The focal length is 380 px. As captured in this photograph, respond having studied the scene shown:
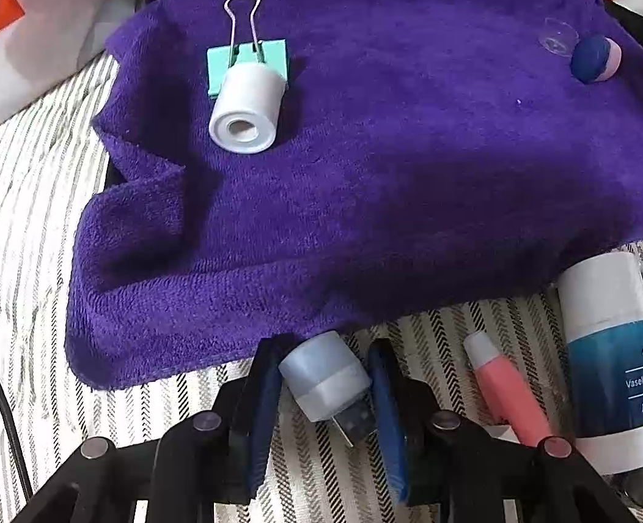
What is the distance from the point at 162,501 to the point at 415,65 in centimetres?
21.5

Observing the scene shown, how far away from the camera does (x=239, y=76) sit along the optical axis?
14.4 cm

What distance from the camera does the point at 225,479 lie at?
6.8 centimetres

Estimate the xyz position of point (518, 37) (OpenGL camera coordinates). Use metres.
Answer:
(0.136, 0.154, -0.199)

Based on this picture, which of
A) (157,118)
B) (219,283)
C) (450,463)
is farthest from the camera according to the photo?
(157,118)

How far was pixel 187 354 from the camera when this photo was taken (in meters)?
0.117

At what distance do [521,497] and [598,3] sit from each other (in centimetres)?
33.0

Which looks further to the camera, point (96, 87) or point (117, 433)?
point (96, 87)

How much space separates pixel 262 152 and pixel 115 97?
0.244ft

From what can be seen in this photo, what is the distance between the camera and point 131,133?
13.1cm

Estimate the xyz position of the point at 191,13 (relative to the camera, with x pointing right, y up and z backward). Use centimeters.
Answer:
(-8.1, 15.4, -18.6)

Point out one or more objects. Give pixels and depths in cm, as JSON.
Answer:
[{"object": "purple towel", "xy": [391, 148], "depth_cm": 15.8}, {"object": "small pale-blue USB plug-in light", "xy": [326, 373], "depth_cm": 10.4}]

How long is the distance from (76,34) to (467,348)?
0.304m

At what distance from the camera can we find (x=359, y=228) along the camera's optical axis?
14.2 cm

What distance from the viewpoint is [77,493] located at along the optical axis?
0.174 feet

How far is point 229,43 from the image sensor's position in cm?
19.5

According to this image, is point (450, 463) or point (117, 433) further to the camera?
point (117, 433)

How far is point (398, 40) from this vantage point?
19.4 centimetres
